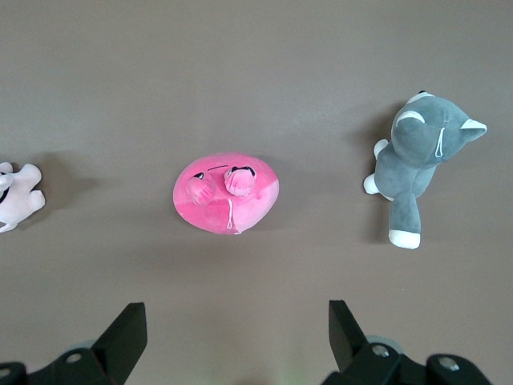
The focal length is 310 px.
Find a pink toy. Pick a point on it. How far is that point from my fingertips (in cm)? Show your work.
Where the fingertips would meet: at (237, 306), depth ≈ 16.4 cm
Pink toy: at (226, 201), depth ≈ 49.6 cm
Ahead = object depth - fingertip depth = 49.6 - 16.4 = 33.2 cm
Right of the fingertips ≈ -4.0 cm
Down from the fingertips ≈ -4.7 cm
Straight-line distance = √(ahead² + right² + down²) = √(33.2² + (-4.0)² + (-4.7)²) = 33.8 cm
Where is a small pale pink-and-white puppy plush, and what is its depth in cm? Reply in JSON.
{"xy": [16, 201], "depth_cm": 58.7}
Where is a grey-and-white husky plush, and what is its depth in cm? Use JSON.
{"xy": [417, 156], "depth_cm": 50.7}
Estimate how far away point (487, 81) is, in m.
0.608
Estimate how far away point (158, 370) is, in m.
0.696
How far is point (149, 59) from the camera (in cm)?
60.9
